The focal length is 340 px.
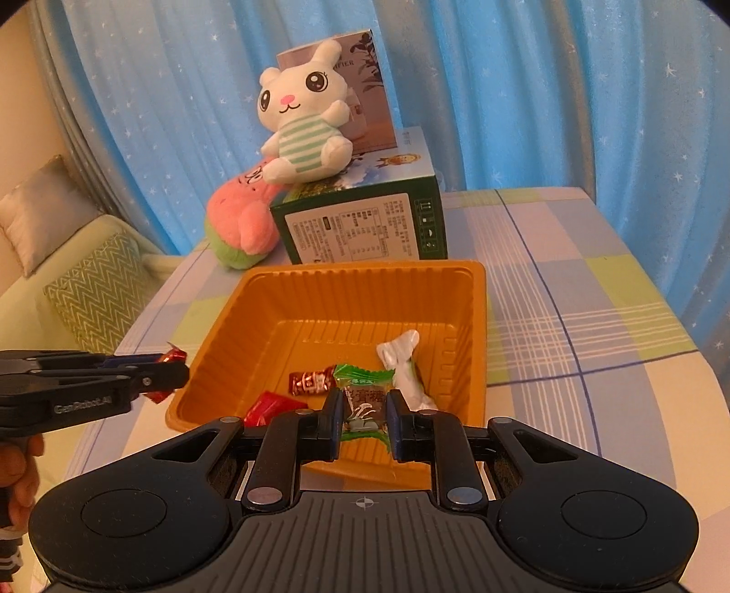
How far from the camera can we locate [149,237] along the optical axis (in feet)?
4.028

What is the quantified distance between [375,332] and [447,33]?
519 mm

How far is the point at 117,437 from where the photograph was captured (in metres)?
0.344

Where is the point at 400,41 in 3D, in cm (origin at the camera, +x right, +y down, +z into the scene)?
(6.0, -45.2, 42.8)

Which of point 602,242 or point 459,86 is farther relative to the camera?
point 459,86

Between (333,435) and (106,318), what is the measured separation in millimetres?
1225

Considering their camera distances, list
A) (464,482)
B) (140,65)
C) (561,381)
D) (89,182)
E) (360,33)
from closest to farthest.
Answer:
1. (464,482)
2. (561,381)
3. (360,33)
4. (140,65)
5. (89,182)

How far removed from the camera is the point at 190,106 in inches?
28.86

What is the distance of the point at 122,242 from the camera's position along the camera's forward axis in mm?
1024

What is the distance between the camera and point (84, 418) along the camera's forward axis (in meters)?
0.117

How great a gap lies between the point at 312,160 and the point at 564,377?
356mm

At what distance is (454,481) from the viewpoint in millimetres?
62

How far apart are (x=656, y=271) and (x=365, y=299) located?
2.250 ft

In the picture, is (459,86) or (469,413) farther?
(459,86)

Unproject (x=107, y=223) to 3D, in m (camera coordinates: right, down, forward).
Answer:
(-1.039, -0.371, 1.060)

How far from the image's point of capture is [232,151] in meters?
0.777

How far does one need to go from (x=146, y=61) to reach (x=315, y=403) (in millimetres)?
1076

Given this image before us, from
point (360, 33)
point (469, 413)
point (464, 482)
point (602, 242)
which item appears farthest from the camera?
point (602, 242)

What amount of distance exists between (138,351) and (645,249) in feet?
3.320

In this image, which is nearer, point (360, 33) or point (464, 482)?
point (464, 482)

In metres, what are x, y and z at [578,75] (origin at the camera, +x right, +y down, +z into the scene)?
(0.337, -0.377, 0.355)

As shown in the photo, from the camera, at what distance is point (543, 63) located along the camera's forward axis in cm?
40.8

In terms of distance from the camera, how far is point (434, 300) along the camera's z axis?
34.0 cm
